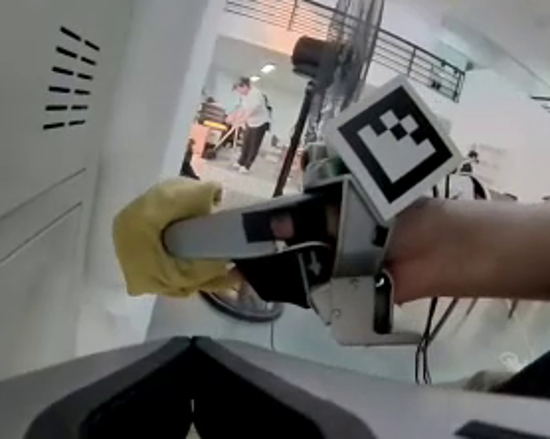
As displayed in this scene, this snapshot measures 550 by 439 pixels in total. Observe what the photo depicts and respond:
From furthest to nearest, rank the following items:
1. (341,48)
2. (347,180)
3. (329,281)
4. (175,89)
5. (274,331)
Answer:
(274,331), (341,48), (175,89), (329,281), (347,180)

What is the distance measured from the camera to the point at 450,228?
8.01 inches

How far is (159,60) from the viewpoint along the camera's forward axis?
0.259 metres

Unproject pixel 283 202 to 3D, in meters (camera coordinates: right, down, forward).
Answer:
(0.006, -0.010, 0.183)

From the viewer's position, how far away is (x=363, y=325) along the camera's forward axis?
0.651 feet

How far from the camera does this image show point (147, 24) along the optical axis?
0.780ft

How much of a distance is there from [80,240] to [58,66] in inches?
7.10

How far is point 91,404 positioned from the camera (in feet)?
0.186

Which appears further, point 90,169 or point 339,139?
point 90,169

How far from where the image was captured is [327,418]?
0.066 m

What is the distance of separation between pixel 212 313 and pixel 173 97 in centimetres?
103.3

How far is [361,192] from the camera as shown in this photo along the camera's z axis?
0.170 metres

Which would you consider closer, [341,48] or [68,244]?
[68,244]

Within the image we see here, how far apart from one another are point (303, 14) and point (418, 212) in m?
6.282

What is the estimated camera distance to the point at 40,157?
13.1 centimetres

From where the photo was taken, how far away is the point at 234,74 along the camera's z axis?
5406 millimetres

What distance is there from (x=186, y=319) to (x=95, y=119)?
999mm

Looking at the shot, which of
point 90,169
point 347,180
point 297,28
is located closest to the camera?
point 347,180

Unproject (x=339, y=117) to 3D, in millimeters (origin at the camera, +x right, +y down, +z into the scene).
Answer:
(38, -57, 171)

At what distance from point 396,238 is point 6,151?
0.228 m

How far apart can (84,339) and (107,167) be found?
0.227 metres

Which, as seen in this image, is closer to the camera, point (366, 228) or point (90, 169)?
point (366, 228)

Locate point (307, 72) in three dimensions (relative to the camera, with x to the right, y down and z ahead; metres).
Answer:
(0.146, -0.560, 1.104)
